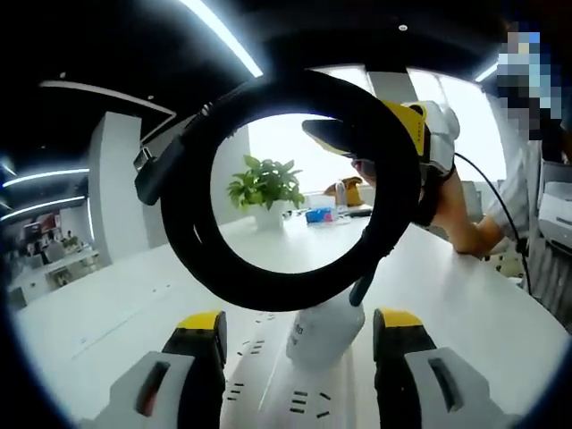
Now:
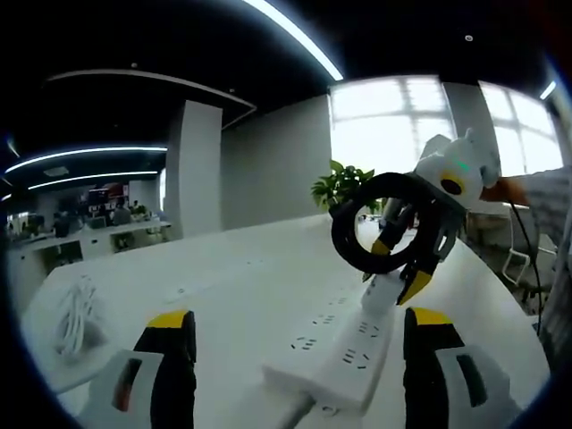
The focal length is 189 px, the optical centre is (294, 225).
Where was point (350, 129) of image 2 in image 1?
[270, 125]
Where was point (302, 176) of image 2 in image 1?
[223, 181]
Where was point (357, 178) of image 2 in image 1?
[275, 171]
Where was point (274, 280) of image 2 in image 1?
[178, 312]
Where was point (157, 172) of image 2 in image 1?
[84, 197]
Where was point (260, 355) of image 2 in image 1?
out of view
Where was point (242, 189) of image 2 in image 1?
hidden
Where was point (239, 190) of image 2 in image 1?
hidden
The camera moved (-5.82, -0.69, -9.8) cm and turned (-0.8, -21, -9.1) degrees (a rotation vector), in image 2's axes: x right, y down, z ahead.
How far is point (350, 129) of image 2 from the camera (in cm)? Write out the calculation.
Match in image 1: (270, 125)
Lens distortion: too large to triangulate
Estimated depth: about 218.7 cm
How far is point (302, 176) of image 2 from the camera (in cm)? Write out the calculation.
Match in image 1: (223, 181)
Lens distortion: too large to triangulate
Estimated depth: about 258.5 cm
